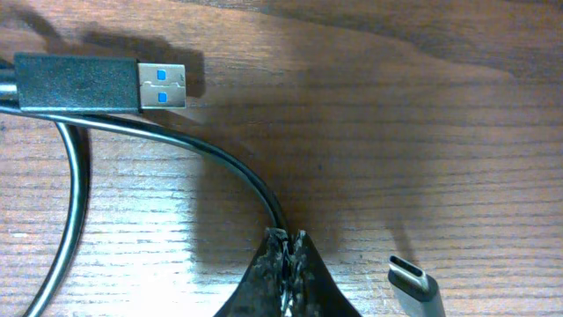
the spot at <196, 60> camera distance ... 8.9 centimeters.
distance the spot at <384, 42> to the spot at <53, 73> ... 9.4 centimeters.
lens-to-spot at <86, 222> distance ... 9.5 centimeters.
